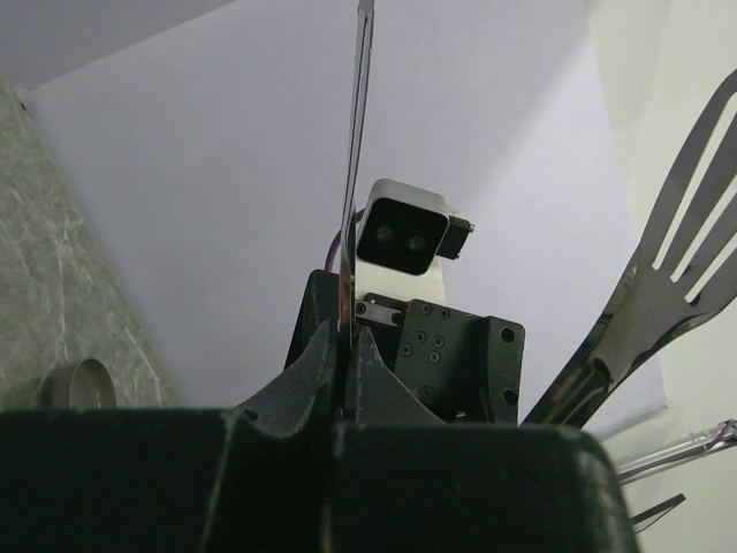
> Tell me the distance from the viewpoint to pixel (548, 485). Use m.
It's roughly 0.030 metres from the lens.
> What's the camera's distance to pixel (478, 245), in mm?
Looks like 822 millimetres.
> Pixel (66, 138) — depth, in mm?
About 715 millimetres from the camera.
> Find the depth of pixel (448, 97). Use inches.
Around 29.6 inches.
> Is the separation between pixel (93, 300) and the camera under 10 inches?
no
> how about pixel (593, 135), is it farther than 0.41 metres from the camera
yes
